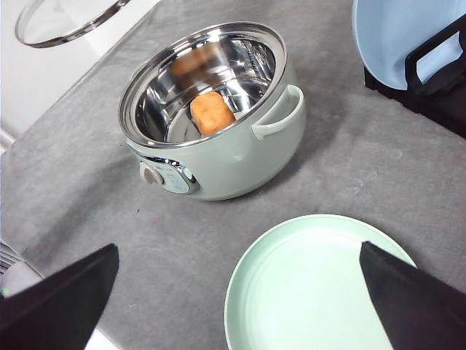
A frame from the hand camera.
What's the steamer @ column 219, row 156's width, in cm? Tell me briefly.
The steamer @ column 219, row 156 is roughly 22.0 centimetres across.

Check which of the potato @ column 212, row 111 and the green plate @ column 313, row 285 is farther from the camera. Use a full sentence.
Comparing the green plate @ column 313, row 285 and the potato @ column 212, row 111, the more distant object is the potato.

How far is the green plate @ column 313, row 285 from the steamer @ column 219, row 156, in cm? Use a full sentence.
The straight-line distance between the green plate @ column 313, row 285 and the steamer @ column 219, row 156 is 17.5 centimetres.

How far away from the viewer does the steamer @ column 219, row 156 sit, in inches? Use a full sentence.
From where the picture was taken, the steamer @ column 219, row 156 is about 14.8 inches away.

